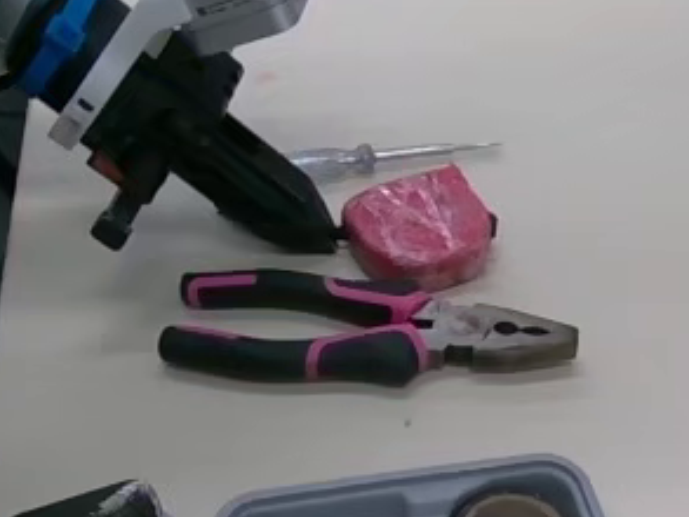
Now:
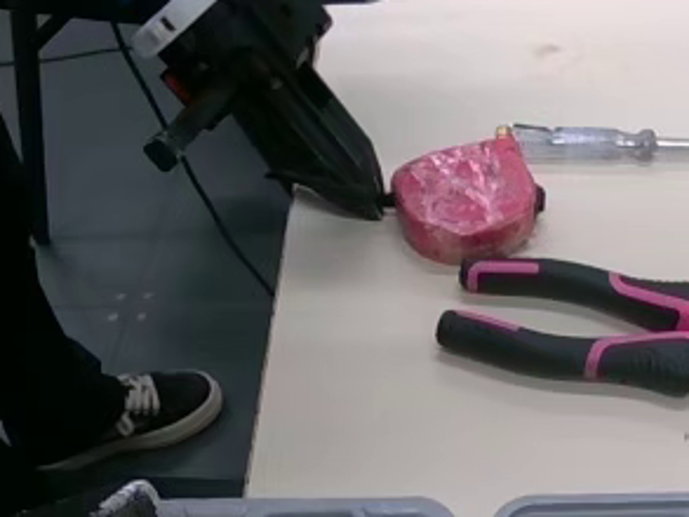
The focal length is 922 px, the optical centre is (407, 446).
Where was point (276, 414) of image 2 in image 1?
out of view
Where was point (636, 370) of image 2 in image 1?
[353, 365]
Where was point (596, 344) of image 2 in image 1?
[313, 344]
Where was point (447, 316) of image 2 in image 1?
[168, 332]
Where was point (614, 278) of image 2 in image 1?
[329, 282]
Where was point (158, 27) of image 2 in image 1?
moved
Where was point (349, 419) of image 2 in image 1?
[73, 443]
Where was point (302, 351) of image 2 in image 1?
[22, 381]
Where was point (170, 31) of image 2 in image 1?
moved
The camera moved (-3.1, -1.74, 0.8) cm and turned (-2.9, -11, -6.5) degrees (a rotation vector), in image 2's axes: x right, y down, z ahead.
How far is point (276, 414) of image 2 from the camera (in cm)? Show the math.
In image 1: out of view, so can't triangulate
Depth ≈ 33.0 cm
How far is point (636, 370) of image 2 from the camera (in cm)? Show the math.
In image 1: (353, 365)
Lens distortion: small
Without the rotation = (353, 365) rotated by (2.9, 11, 6.5) degrees = (543, 321)
Disparity in x = 543 - 636 = -93 px
Pixels from centre = 543 - 407 = 136 px
Depth = (focal length · move right - pixels from centre · move ahead) / disparity = (922 · (-3.1) - 136 · 0.8) / (-93) = (-2858.2 - 108.8) / (-93) = -2967 / (-93) = 31.9 cm
